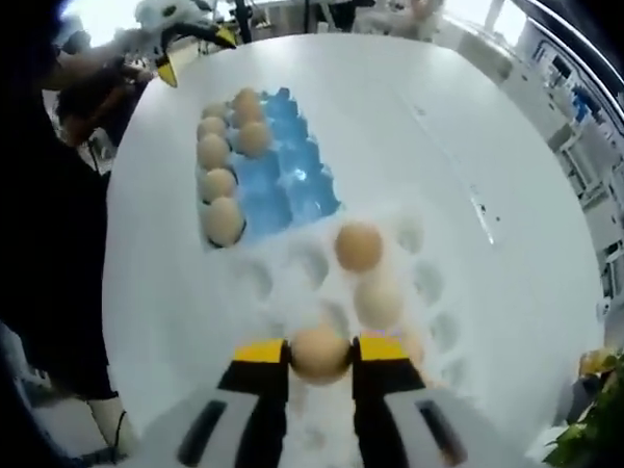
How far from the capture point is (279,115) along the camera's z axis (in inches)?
10.35

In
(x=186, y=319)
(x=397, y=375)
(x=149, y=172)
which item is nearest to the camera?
(x=397, y=375)

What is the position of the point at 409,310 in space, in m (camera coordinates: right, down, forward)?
(0.084, 0.067, 0.169)

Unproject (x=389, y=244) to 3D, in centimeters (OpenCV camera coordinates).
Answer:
(7.1, 1.0, 19.2)

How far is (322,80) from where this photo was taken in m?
0.340

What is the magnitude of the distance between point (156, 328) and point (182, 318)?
0.042m

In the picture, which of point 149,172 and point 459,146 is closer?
point 149,172

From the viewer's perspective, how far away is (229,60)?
39.8 centimetres

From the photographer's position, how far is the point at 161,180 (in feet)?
0.841

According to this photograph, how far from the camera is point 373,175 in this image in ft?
0.837

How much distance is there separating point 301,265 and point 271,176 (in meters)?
0.100

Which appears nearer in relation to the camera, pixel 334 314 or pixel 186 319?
pixel 334 314

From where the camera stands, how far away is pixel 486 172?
26.9 centimetres

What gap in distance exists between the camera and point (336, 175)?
9.95 inches

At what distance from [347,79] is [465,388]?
0.526m

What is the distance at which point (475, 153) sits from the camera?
28.3 centimetres

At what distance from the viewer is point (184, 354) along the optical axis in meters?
0.177

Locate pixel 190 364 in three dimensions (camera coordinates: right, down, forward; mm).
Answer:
(-128, 135, 173)

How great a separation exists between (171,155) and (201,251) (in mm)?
180

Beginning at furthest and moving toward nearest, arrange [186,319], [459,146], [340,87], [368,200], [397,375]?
[340,87], [459,146], [368,200], [186,319], [397,375]

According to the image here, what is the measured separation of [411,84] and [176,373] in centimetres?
62.1

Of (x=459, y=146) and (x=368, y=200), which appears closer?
(x=368, y=200)

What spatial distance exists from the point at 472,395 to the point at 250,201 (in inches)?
13.45
